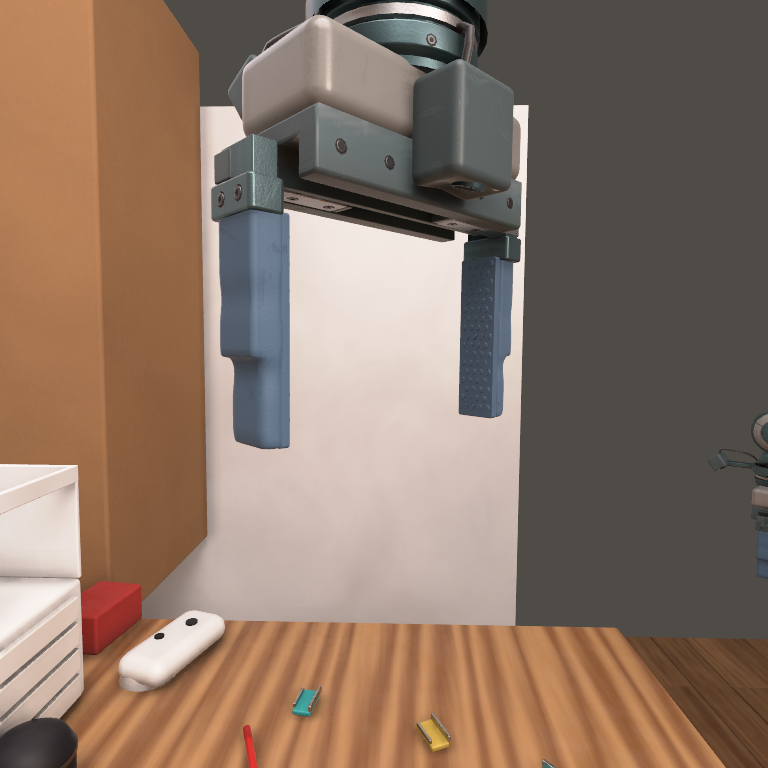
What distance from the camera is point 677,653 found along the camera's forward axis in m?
2.243

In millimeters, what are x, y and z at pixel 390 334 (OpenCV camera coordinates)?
(19, -143, 1553)

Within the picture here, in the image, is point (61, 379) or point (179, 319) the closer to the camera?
point (61, 379)

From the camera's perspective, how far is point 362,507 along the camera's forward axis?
159.2 centimetres

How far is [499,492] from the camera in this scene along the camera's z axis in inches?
62.14

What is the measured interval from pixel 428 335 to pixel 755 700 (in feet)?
5.973

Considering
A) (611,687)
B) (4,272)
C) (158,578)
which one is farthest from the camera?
(158,578)

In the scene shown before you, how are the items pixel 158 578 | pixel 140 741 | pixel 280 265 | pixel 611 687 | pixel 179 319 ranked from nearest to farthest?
pixel 280 265 < pixel 140 741 < pixel 611 687 < pixel 158 578 < pixel 179 319

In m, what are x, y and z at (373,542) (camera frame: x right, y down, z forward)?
(-0.031, 0.473, 1.598)

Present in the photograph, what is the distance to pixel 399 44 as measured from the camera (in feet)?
0.586

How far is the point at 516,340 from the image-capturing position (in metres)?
1.545

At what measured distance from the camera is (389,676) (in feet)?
2.815

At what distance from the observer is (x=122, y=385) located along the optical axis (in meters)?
1.102

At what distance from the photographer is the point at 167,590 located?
1.625m

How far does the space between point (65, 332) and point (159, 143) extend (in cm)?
53.1

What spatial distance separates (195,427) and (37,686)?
857mm

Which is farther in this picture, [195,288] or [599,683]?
[195,288]

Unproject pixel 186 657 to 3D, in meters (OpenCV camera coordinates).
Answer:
(-0.318, 0.440, 0.862)

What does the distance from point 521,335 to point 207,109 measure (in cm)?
110.1

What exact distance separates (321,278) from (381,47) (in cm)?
139.8

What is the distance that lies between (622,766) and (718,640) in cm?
213.0

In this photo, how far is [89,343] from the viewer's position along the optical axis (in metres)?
1.025

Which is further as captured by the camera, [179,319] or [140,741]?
[179,319]
